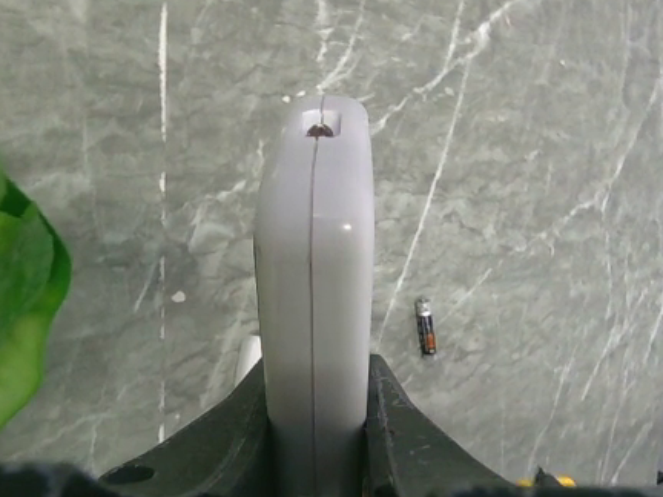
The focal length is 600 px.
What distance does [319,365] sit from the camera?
90 millimetres

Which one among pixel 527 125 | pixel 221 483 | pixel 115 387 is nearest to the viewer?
pixel 221 483

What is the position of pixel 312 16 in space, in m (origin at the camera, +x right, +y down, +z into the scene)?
(-0.010, -0.127, 0.341)

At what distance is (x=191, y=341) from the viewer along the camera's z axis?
0.306 metres

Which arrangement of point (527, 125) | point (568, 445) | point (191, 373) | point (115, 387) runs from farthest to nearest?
point (568, 445) → point (527, 125) → point (191, 373) → point (115, 387)

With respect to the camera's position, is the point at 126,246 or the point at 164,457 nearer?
the point at 164,457

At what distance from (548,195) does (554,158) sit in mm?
31

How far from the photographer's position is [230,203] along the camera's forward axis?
316mm

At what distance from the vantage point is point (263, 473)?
7.7cm

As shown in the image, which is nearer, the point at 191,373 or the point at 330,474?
the point at 330,474

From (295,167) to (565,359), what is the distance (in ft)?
1.635

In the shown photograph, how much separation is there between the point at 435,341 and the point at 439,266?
0.052 meters

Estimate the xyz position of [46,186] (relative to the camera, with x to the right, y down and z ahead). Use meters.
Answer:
(-0.122, -0.026, 0.263)

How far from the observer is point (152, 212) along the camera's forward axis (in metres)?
0.291

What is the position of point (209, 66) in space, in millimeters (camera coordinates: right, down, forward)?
(-60, -89, 305)

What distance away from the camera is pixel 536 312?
0.491m

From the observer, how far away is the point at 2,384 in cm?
15.5

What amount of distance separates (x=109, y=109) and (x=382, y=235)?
17.7cm

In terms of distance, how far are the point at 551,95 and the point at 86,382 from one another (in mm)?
401

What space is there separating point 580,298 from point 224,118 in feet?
1.222

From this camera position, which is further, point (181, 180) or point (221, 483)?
point (181, 180)

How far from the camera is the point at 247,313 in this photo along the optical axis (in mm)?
325

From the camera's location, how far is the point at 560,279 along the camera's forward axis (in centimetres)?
51.1
